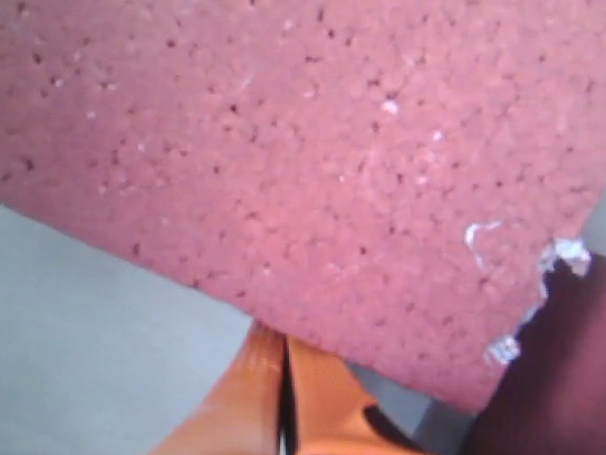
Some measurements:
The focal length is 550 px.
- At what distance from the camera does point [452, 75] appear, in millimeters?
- Roughly 88 millimeters.
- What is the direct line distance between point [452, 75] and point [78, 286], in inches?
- Roughly 4.3 inches.
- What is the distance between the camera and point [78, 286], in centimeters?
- Roughly 14.6 centimeters.
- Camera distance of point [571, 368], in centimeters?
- Roughly 12.0 centimeters.
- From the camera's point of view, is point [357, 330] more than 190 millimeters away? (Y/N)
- N.
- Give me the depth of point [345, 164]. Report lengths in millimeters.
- Roughly 92 millimeters.
